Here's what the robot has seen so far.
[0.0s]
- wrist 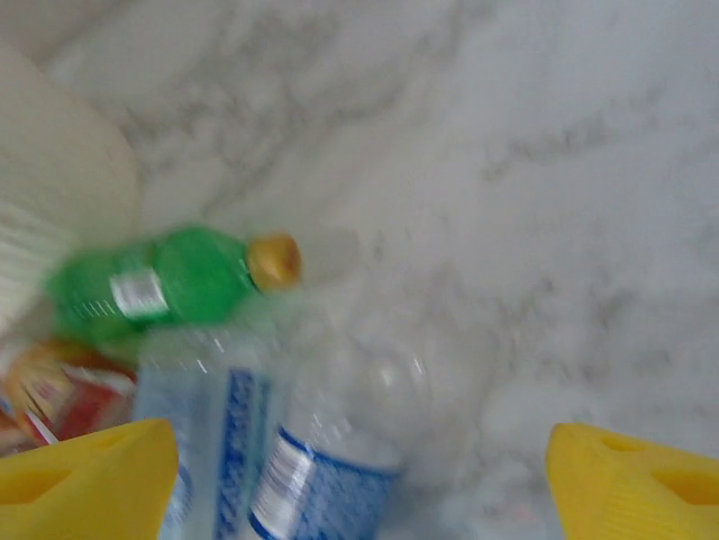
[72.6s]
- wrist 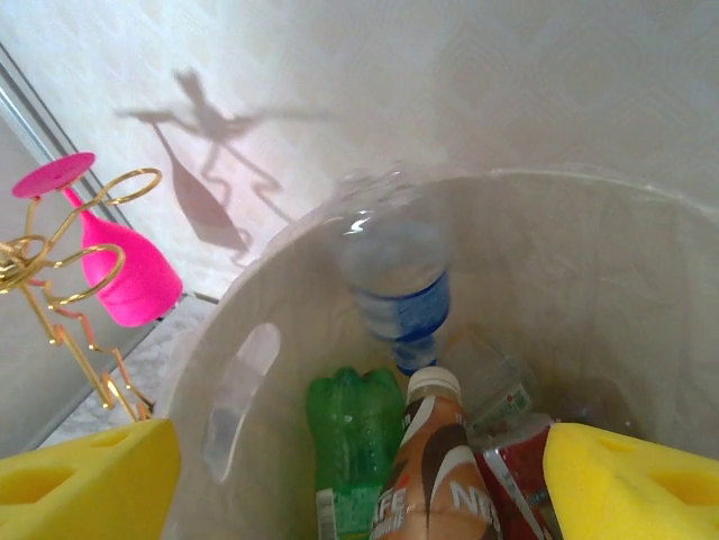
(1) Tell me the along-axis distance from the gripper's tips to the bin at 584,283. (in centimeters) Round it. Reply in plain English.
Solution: Around 17 centimeters forward.
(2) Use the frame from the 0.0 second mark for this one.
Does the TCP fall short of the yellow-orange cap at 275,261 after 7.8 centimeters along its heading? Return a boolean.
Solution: true
